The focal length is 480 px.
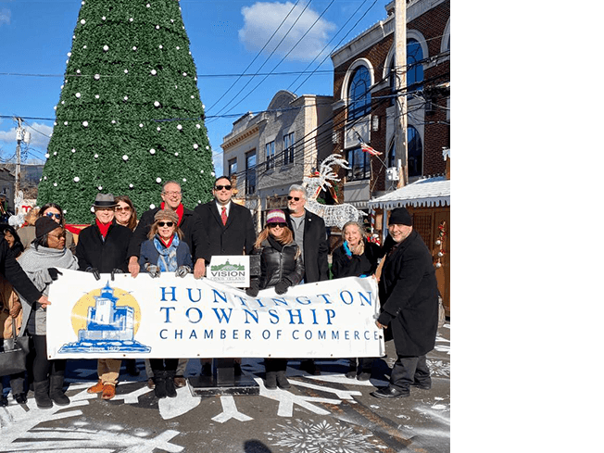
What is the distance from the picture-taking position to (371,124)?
63.0 feet

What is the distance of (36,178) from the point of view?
5570 centimetres

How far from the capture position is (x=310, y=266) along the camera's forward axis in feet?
15.5

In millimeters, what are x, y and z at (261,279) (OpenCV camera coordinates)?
(-357, 472, 4290)

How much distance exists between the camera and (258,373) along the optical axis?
5020mm

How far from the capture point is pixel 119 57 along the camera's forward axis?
7.60 metres

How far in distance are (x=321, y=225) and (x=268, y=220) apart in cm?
75

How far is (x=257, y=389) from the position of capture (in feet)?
14.5

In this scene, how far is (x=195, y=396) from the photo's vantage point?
13.8ft

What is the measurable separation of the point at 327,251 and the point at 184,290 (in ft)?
5.02

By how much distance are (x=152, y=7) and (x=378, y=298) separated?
6.35 meters

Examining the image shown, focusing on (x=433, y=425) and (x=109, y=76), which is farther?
(x=109, y=76)

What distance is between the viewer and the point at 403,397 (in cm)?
457

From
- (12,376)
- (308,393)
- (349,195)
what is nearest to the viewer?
(12,376)

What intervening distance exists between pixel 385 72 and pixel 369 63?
1343mm

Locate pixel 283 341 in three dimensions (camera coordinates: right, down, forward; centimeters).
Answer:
(-16, 99, 418)

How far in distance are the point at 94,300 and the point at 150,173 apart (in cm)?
450

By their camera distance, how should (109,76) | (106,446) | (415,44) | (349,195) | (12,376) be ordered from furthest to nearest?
1. (349,195)
2. (415,44)
3. (109,76)
4. (12,376)
5. (106,446)

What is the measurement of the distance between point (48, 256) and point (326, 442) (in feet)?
8.65

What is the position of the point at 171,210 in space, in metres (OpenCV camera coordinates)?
(-1.14, -0.14, 4.13)

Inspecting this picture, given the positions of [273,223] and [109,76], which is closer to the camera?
[273,223]

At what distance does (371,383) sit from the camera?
4941 millimetres

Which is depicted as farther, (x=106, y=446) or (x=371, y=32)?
(x=371, y=32)
